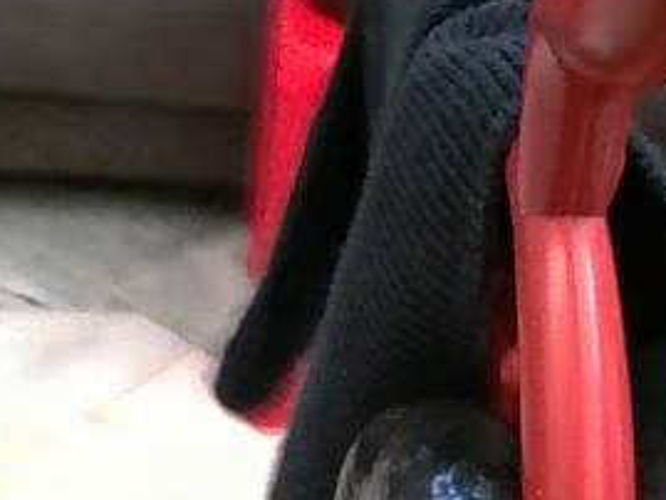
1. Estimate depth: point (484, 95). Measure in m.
0.091 metres
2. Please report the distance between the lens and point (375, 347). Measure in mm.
98 millimetres
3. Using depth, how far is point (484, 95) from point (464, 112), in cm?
0.3 centimetres
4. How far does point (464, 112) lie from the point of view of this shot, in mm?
92 millimetres
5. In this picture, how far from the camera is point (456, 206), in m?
0.090 metres
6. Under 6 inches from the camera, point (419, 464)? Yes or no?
Yes
